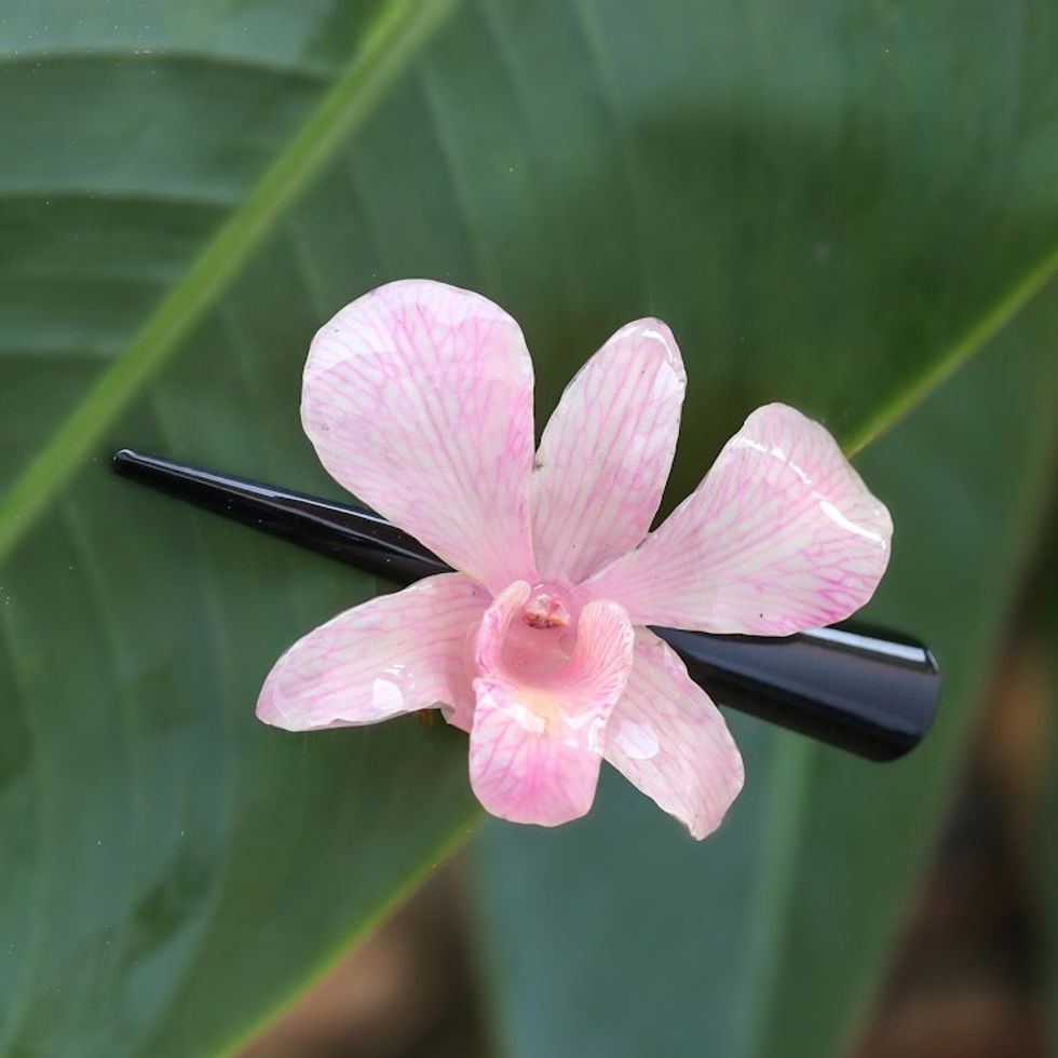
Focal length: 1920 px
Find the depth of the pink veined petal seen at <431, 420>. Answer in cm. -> 20.3 cm
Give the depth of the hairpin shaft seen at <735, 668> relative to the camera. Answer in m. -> 0.223 m
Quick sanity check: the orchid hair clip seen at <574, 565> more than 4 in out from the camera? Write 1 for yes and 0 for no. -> 1
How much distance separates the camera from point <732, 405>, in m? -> 0.238 m
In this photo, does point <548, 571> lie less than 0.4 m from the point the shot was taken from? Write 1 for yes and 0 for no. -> 1
